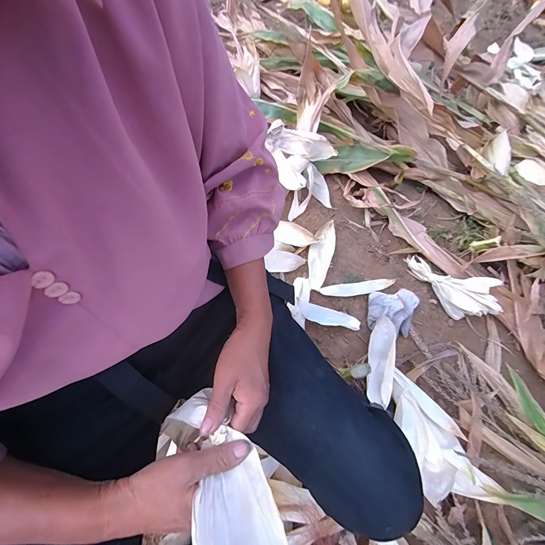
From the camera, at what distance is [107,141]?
0.539ft

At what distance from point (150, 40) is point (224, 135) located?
0.112 meters

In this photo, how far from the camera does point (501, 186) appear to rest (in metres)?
0.893

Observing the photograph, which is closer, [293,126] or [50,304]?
[50,304]

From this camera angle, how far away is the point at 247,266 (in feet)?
1.084

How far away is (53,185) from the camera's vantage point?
0.505ft

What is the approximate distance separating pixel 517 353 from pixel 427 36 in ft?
3.242

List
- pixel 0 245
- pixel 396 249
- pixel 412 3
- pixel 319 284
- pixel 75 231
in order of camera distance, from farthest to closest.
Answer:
pixel 412 3 → pixel 396 249 → pixel 319 284 → pixel 75 231 → pixel 0 245

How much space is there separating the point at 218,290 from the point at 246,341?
0.087 metres

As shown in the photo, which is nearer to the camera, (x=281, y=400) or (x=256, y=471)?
(x=256, y=471)

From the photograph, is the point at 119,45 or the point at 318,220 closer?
the point at 119,45

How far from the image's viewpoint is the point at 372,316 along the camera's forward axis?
822 mm

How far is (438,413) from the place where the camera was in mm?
685

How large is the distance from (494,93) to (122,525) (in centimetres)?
143.1

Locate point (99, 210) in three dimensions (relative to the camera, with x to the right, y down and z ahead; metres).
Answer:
(-0.106, -0.038, 0.179)

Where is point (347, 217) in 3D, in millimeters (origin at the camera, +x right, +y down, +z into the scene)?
(263, -192, 1014)

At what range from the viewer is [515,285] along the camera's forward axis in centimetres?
90.7

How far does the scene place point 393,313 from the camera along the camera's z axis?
2.618 feet

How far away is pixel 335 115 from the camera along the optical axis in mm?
1059

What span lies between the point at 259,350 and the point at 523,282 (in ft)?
3.182

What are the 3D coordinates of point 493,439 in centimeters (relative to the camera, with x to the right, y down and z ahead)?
(49.7, 37.7, 65.6)

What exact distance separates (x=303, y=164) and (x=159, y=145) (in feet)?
2.858

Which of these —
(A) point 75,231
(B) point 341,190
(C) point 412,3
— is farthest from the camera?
(C) point 412,3
